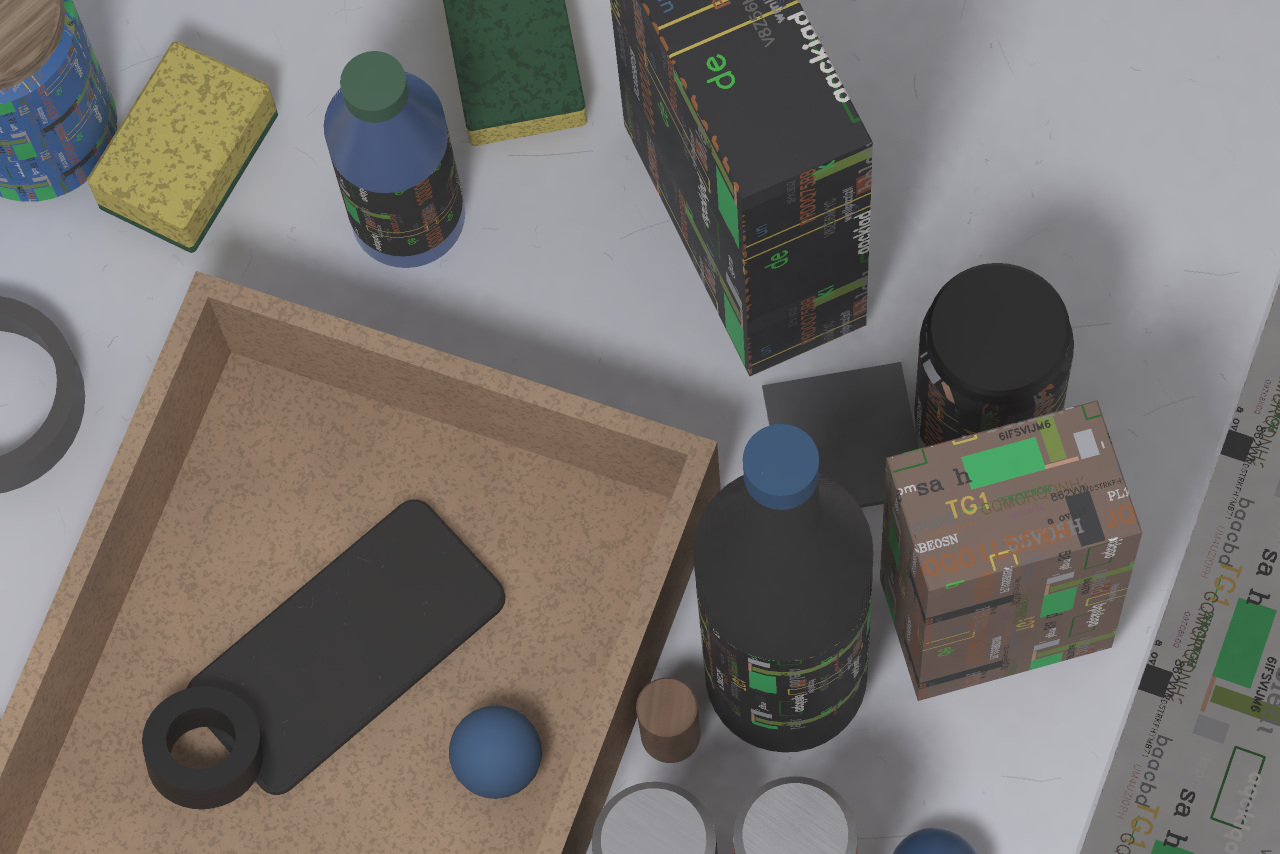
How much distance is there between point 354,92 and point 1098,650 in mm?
432

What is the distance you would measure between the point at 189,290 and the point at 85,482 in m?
0.12

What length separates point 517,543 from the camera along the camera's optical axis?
175.3cm

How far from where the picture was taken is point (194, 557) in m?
1.76

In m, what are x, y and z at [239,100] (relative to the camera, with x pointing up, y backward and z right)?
(0.160, -1.805, -0.196)

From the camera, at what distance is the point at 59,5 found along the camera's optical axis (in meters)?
1.71

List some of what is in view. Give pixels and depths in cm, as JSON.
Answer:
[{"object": "tile", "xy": [849, 423], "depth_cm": 176.5}]

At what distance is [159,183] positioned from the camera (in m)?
1.79

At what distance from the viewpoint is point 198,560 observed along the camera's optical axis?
1758 millimetres

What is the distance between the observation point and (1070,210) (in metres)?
1.80

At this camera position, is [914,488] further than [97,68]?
No

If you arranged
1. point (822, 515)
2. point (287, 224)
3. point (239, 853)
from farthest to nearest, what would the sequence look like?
point (287, 224) > point (239, 853) > point (822, 515)

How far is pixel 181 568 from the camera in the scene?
5.763 feet

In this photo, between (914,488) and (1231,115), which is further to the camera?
(1231,115)

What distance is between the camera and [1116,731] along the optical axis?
171.2 centimetres

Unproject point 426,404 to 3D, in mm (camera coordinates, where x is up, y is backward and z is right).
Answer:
(11, -1759, -102)

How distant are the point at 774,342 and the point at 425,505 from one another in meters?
0.18

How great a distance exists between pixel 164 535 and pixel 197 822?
5.61 inches
